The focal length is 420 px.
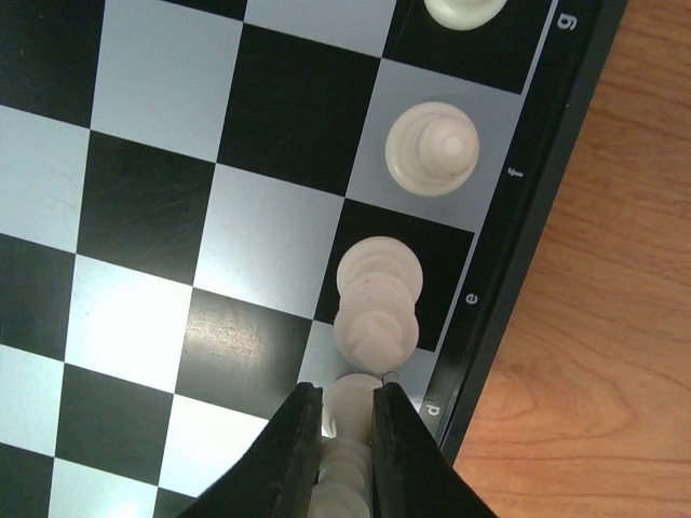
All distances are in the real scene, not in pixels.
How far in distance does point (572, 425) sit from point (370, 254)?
0.088 meters

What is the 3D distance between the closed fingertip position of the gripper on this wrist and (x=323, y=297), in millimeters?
27

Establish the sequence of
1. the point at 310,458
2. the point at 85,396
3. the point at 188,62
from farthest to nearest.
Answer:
the point at 85,396, the point at 188,62, the point at 310,458

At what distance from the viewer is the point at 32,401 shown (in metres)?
0.119

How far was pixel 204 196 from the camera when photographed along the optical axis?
0.335 feet

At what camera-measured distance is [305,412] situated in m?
0.074

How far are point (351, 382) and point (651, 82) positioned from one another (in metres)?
0.106

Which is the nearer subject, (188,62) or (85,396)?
(188,62)

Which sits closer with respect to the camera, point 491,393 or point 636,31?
point 636,31

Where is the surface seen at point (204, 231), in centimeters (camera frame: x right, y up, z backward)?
(-3.5, 0.7, -10.4)

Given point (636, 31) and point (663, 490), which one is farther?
point (663, 490)

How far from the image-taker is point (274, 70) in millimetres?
95

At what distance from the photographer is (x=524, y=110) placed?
93 millimetres

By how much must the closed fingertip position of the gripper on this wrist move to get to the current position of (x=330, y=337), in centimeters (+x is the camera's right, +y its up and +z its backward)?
(-0.5, 1.4, -1.2)

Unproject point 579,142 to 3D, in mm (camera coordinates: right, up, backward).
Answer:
(61, 30, -109)

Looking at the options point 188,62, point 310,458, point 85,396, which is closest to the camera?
point 310,458

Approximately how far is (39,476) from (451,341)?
0.417 ft

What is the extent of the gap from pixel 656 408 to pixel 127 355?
0.499ft

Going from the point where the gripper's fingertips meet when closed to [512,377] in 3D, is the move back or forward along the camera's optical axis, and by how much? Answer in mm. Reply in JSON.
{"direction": "forward", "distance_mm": 30}

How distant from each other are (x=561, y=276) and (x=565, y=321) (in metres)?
0.013

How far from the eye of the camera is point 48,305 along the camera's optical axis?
0.111 metres

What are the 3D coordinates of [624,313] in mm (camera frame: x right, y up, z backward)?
(79, -16, -118)

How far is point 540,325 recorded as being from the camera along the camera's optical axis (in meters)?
0.121

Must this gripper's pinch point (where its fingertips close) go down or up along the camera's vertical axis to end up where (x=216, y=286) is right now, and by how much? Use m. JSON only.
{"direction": "up", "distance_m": 0.027}

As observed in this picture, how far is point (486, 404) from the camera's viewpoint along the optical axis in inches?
5.01

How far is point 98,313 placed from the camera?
111mm
